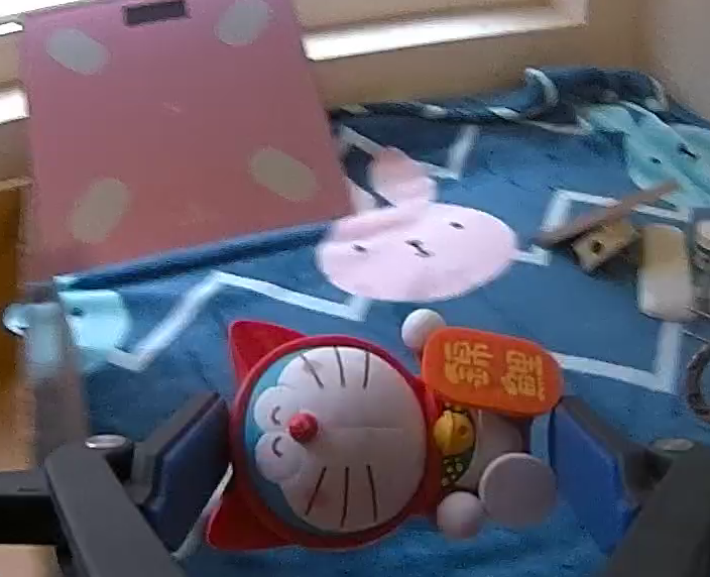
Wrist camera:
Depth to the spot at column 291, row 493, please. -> 0.136 metres
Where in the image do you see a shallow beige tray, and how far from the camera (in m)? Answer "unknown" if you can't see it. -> unknown
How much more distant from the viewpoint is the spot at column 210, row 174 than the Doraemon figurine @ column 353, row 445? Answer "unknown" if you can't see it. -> 0.471 metres
